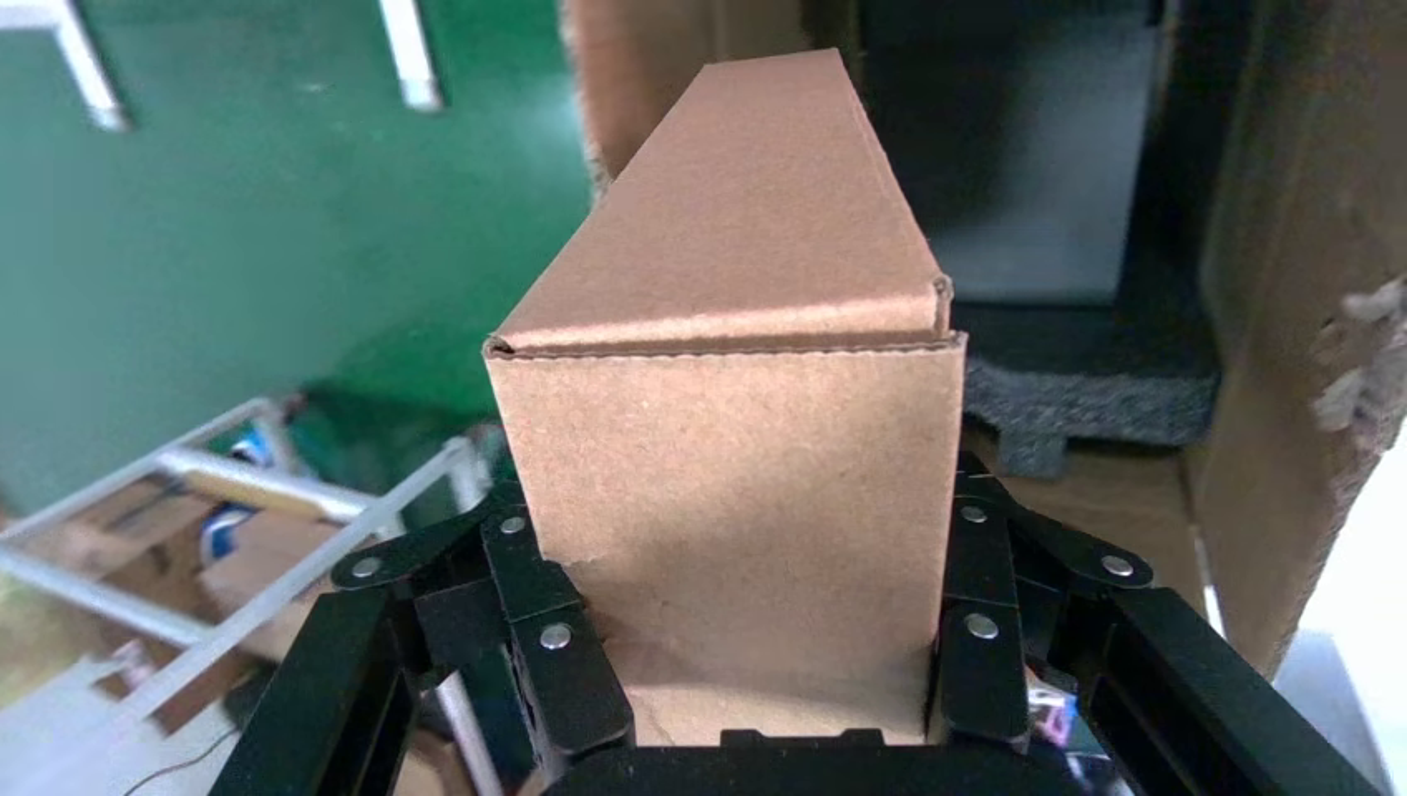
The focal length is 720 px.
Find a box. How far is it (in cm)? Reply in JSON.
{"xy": [788, 584], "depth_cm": 10.4}
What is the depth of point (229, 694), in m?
1.41
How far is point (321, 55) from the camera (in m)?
1.11
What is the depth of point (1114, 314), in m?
0.44
